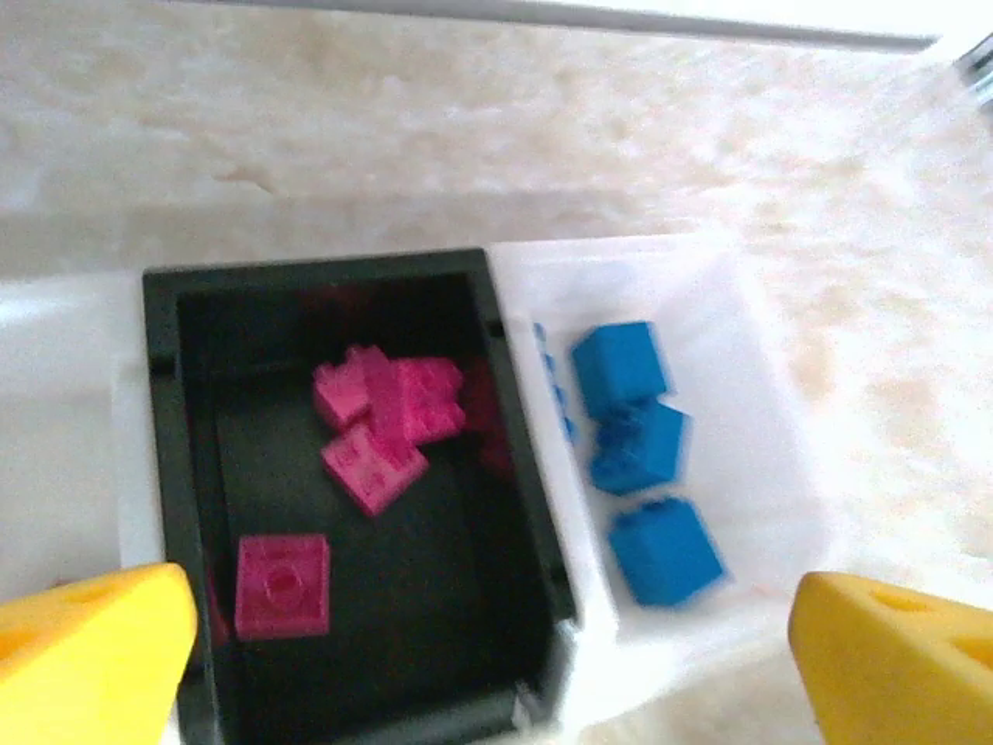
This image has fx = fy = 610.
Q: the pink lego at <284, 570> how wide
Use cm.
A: 3.2 cm
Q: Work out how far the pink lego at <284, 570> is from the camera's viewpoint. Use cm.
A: 23.0 cm
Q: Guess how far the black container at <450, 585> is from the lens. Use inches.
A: 10.4 in
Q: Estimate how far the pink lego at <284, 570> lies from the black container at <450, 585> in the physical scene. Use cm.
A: 7.3 cm
